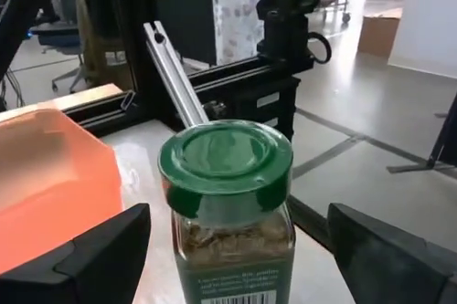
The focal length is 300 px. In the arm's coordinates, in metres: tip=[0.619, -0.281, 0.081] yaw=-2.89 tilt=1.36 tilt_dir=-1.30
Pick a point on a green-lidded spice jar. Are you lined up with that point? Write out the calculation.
Green-lidded spice jar: at (227, 219)
Where the gripper would land if lowered straight down: (242, 218)
Offset right in the picture ≈ -0.005 m
Offset up in the picture ≈ -0.015 m
Picture right, in the arm's axes = (cos(yaw), sin(yaw)) = (cos(-2.89), sin(-2.89)) = (-0.969, -0.249)
Picture up, in the arm's axes = (-sin(yaw), cos(yaw)) = (0.249, -0.969)
Move = offset right × picture right + offset up × picture up = -0.005 × (-0.969, -0.249) + (-0.015) × (0.249, -0.969) = (0.001, 0.016) m
New position = tip + move = (0.619, -0.281) + (0.001, 0.016) = (0.620, -0.265) m
Distance to move = √(0.001² + 0.016²) = 0.016 m
Lined up (within 0.02 m)? 0.016 < 0.02, so yes
